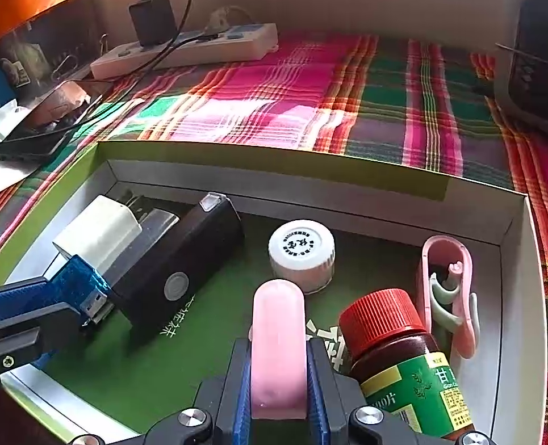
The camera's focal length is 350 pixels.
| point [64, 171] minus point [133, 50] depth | -15.5 cm |
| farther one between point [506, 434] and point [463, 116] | point [463, 116] |
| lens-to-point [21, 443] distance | 10.7 cm |
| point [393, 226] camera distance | 15.9 cm |
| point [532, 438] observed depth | 6.5 cm |
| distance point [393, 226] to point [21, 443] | 20.9 cm |
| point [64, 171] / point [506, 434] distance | 32.8 cm |
